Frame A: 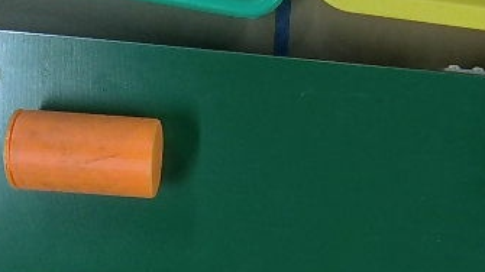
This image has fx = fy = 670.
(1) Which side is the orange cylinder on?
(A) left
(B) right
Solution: A
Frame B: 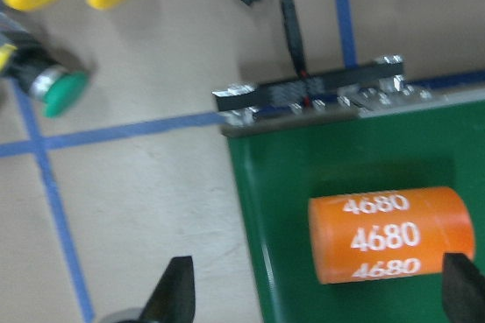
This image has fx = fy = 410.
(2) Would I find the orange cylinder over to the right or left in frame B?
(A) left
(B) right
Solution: B
